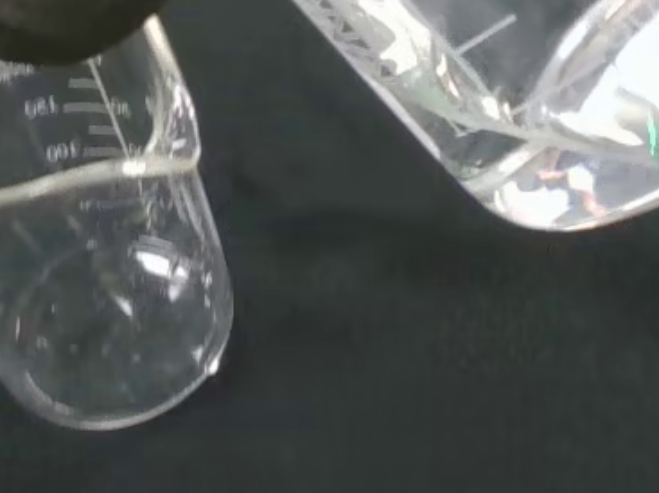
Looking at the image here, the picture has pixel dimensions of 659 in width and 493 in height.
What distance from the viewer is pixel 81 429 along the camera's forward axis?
27.9 cm

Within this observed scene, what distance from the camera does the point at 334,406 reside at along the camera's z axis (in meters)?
0.278

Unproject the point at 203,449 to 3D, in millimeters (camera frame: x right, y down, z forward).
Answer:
(-31, 51, 274)

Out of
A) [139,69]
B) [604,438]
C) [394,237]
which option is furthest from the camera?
[394,237]

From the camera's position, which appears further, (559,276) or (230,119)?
(230,119)

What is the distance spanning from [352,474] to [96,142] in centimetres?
10.6

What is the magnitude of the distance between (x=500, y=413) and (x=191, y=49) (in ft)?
0.517

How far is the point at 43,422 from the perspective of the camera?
28.1 centimetres

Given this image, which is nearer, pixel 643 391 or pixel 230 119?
pixel 643 391

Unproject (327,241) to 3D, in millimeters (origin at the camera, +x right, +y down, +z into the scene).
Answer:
(-1, -2, 307)

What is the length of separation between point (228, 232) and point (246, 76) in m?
0.060

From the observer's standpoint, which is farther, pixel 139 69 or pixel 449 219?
pixel 449 219

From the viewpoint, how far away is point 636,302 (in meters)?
0.289

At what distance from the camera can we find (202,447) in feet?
0.900

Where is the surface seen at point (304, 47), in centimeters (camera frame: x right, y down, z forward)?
(-0.8, -6.4, 34.9)

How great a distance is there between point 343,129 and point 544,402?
0.342 feet

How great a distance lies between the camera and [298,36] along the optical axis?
35.2 cm

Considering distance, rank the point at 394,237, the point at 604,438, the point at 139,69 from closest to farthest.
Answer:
the point at 139,69
the point at 604,438
the point at 394,237

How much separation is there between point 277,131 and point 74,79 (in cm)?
8.2

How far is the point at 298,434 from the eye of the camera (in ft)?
0.900

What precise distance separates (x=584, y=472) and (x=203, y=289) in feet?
0.332

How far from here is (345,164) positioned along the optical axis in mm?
322

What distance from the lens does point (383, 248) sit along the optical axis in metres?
0.304
